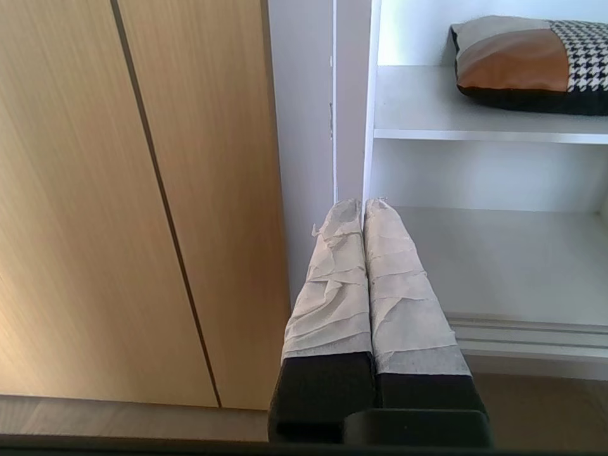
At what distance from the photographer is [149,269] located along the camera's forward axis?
0.674m

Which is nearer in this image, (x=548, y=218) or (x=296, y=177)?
(x=296, y=177)

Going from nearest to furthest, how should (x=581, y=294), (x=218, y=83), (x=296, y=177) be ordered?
(x=218, y=83) < (x=296, y=177) < (x=581, y=294)

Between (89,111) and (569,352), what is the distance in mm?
1042

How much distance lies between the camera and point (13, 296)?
745 millimetres

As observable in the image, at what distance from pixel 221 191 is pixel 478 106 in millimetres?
581

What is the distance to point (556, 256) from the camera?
1137 mm

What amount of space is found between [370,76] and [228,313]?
0.452m

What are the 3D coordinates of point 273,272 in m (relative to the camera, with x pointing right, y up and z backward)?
(-0.048, -0.071, -0.658)

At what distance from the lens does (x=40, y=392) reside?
946 millimetres

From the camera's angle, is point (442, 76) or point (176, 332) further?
point (442, 76)

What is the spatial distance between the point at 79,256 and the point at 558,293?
107.9 cm

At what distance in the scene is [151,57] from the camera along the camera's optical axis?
0.497 m

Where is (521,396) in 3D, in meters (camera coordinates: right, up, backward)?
(0.490, -0.379, -0.901)

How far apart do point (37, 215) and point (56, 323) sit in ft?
0.807

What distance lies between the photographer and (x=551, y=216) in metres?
1.279

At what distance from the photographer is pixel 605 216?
3.969 ft

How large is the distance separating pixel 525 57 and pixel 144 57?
666mm

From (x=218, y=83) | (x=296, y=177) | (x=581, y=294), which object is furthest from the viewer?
(x=581, y=294)

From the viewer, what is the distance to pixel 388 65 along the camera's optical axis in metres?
1.116

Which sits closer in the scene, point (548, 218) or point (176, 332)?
point (176, 332)

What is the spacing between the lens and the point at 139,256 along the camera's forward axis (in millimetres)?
661

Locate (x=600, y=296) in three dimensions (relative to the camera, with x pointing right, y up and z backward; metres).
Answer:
(0.750, -0.172, -1.007)
